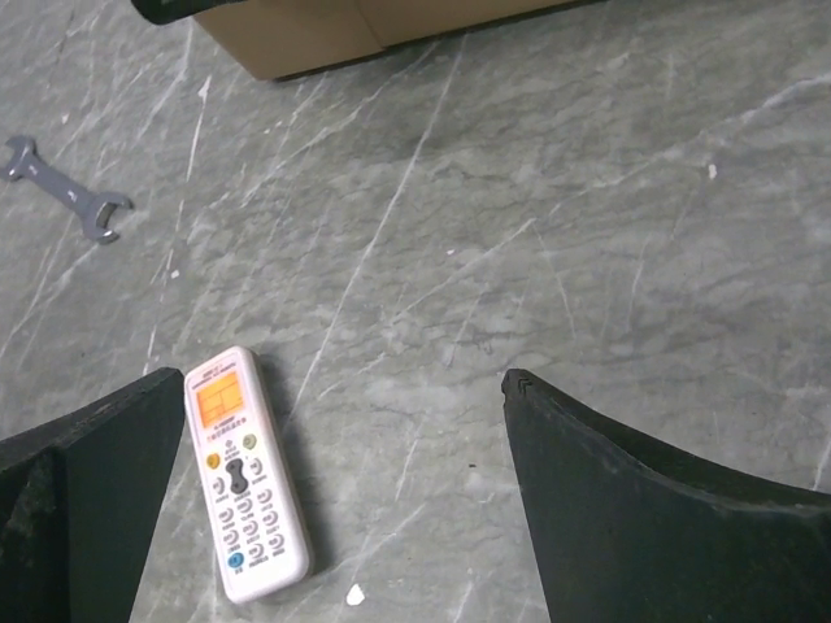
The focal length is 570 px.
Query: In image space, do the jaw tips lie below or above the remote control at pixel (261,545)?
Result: Above.
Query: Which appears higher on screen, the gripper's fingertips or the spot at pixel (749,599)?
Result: The gripper's fingertips.
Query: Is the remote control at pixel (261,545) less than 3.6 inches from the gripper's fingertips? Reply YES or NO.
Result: NO.
